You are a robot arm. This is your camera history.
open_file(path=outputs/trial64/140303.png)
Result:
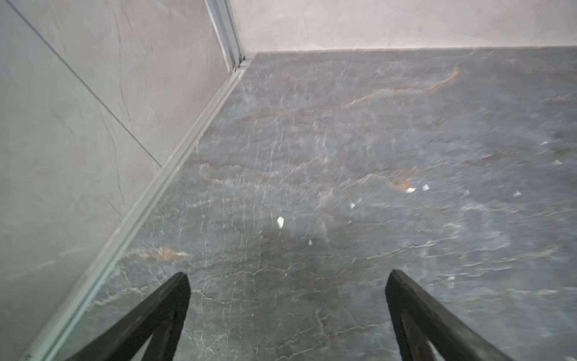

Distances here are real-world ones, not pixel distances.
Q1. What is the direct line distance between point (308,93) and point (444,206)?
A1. 8.7 in.

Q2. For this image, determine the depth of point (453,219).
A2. 6.9 in.

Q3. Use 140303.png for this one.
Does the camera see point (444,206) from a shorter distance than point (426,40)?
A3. Yep.

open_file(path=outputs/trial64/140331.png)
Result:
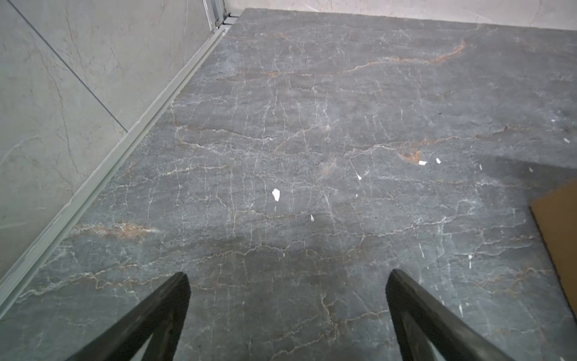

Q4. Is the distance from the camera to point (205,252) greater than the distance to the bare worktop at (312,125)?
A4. Nope.

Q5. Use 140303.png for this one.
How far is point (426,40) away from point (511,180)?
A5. 10.7 in.

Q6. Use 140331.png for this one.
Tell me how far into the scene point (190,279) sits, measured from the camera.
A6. 5.3 in.

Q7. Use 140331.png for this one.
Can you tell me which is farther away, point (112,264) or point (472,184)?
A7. Point (472,184).

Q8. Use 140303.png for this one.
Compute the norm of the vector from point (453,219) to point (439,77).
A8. 8.3 in.

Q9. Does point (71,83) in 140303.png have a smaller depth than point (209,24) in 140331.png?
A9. Yep.

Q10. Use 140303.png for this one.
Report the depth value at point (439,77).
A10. 11.3 in.

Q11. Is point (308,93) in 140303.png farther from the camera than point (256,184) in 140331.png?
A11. Yep.

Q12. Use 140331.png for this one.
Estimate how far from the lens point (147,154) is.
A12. 7.5 in.

